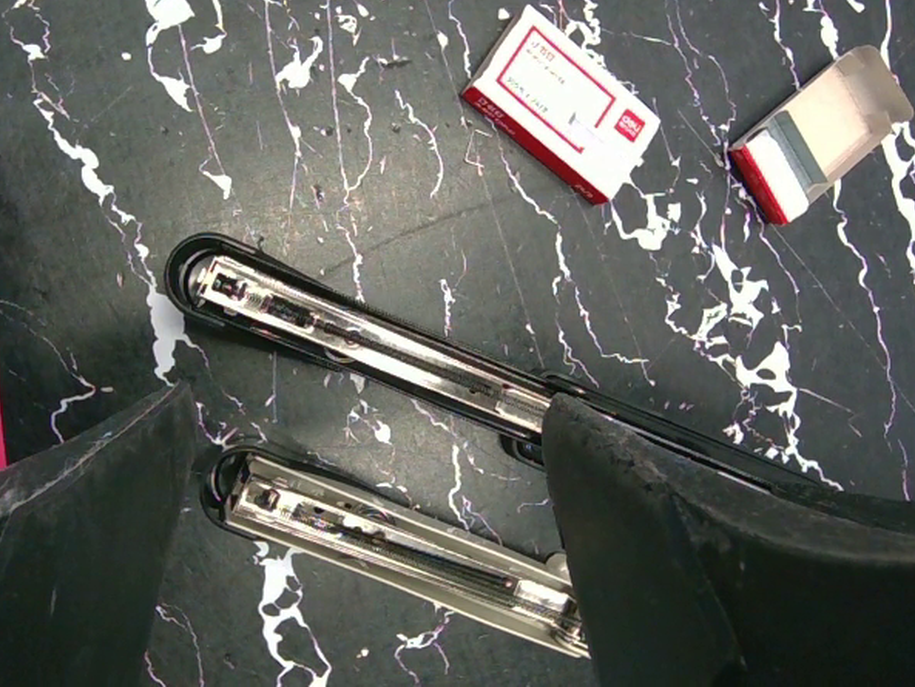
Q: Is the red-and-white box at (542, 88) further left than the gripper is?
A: No
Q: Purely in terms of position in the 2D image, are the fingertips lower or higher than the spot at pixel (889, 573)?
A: Higher
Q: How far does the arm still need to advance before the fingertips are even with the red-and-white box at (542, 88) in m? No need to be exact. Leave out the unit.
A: 0.14
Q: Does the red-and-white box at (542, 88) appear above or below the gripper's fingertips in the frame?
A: Above
